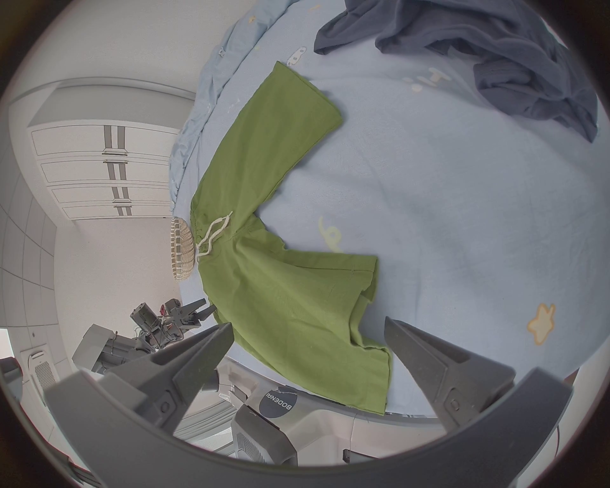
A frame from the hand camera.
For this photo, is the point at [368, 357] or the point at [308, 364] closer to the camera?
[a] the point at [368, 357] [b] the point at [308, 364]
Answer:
[a] the point at [368, 357]
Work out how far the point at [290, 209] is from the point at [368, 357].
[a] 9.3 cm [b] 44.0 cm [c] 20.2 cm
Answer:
[c] 20.2 cm
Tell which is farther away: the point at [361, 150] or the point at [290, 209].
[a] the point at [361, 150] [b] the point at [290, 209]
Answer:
[b] the point at [290, 209]
